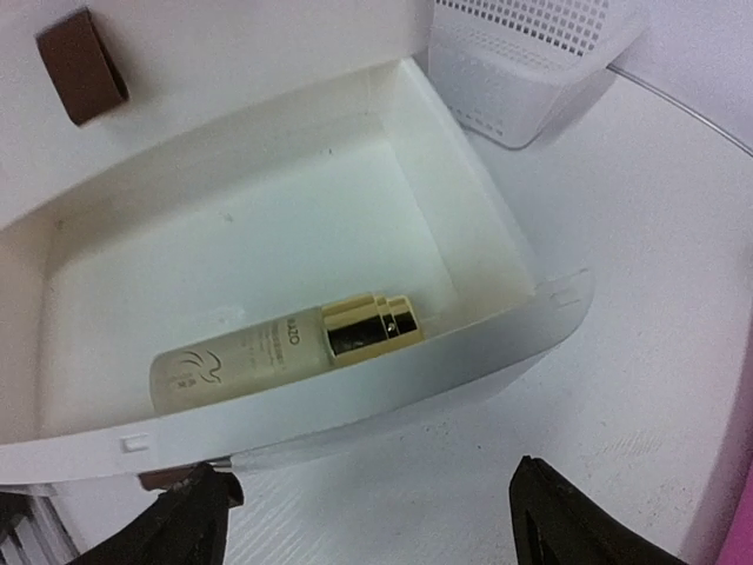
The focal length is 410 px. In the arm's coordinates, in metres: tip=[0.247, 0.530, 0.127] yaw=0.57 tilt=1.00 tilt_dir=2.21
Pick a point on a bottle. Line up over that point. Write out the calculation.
Bottle: at (284, 346)
Going straight down, the gripper lands at: (394, 495)
Gap right in the picture: about -0.031 m
Gap up in the picture: about 0.046 m
Picture right, in the arm's axes = (cos(yaw), sin(yaw)) = (cos(0.57), sin(0.57)) = (0.842, 0.540)
Picture up, in the arm's axes = (-sin(yaw), cos(yaw)) = (-0.540, 0.842)
Move = gap right * picture right + gap up * picture up = -0.031 * (0.842, 0.540) + 0.046 * (-0.540, 0.842) = (-0.051, 0.022) m
Target = tip + move = (0.247, 0.530) + (-0.051, 0.022) = (0.196, 0.552) m
Distance to move = sqrt((-0.051)^2 + 0.022^2) = 0.056 m
Already lined up (within 0.02 m)? 0.056 >= 0.02, so no
